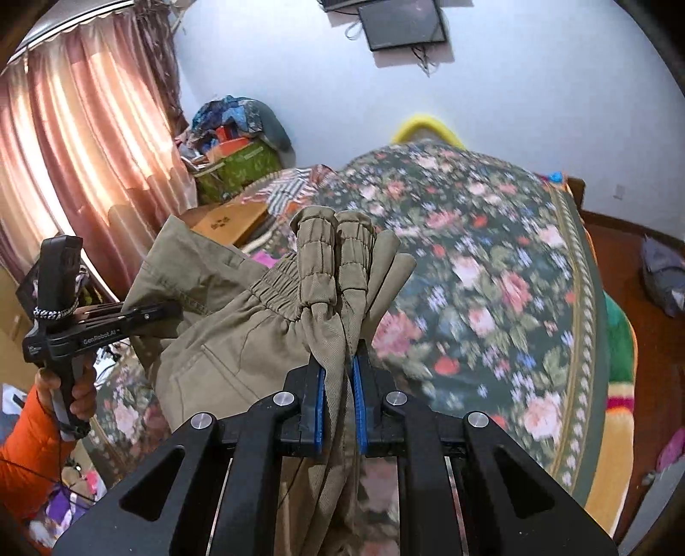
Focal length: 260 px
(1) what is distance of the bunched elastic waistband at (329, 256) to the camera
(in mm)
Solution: Looks like 117 mm.
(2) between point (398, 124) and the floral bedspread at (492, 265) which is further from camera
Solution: Probably point (398, 124).
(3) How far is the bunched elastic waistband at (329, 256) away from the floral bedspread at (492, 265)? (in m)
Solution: My estimate is 0.285 m.
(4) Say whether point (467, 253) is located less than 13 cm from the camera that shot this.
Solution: No.
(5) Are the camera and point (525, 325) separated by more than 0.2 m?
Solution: Yes.
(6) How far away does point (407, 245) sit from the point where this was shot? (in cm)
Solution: About 36.9 cm.
